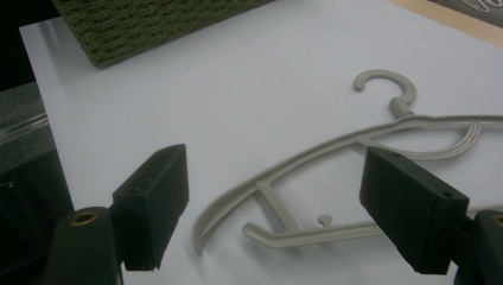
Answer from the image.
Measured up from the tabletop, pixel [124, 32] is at 3.5 cm.
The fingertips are 11.0 cm off the tabletop.
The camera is 20.4 cm above the tabletop.
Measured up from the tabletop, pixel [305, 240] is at 1.6 cm.
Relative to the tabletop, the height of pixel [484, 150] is 0.0 cm.
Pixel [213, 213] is 1.6 cm above the tabletop.
